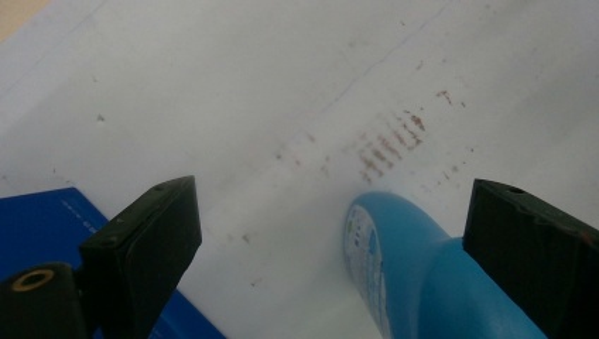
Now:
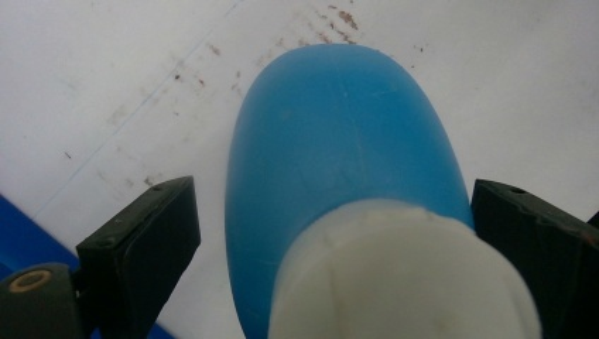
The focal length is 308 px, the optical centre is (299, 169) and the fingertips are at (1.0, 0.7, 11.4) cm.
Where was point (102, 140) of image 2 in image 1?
[212, 202]
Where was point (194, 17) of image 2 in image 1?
[297, 111]
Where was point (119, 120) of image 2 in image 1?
[228, 187]
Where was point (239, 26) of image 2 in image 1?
[332, 120]
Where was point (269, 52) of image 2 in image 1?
[353, 143]
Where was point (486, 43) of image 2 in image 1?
[523, 148]
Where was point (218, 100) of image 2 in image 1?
[309, 178]
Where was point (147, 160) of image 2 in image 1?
[246, 220]
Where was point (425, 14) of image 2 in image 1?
[478, 123]
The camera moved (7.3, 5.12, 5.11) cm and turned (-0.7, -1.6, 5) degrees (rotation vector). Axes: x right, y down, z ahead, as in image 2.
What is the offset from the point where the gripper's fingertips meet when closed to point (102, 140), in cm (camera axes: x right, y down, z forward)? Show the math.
Same point in image 1: (212, 202)
Lens distortion: small
Corrected for the turn = (212, 202) rotated by (0.7, 1.6, -5) degrees = (224, 205)
Disparity in x = 224 - 102 = 122 px
Pixels from centre = 224 - 299 = -75 px
Depth = (focal length * move right - pixels from centre * move ahead) / disparity = (308 * 7.3 - (-75) * 5.11) / 122 = (2248.4 - (-383.25)) / 122 = 2631.65 / 122 = 21.6 cm
Right of the camera ~ -14.0 cm
Down from the camera ~ -2.1 cm
Offset = (right, down, depth) - fingertips = (-14.0, -2.1, 21.6) - (1.0, 0.7, 11.4) = (-15.0, -2.8, 10.2) cm
Would the fingertips close on that exact spot? no
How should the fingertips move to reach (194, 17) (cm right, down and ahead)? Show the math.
Same point in image 1: (297, 111)
Lens distortion: small
Corrected for the turn = (297, 111) rotated by (0.7, 1.6, -5) degrees = (300, 107)
Disparity in x = 300 - 194 = 106 px
Pixels from centre = 300 - 299 = 1 px
Depth = (focal length * move right - pixels from centre * move ahead) / disparity = (308 * 7.3 - 1 * 5.11) / 106 = (2248.4 - 5.11) / 106 = 2243.29 / 106 = 21.2 cm
Right of the camera = (x - centre x) * depth / focal length = (194 - 299) * 21.2 / 308 = -7.2 cm
Down from the camera = (y - centre y) * depth / focal length = (17 - 169) * 21.2 / 308 = -10.5 cm
Offset = (right, down, depth) - fingertips = (-7.2, -10.5, 21.2) - (1.0, 0.7, 11.4) = (-8.2, -11.2, 9.8) cm
Would the fingertips close on that exact spot? no
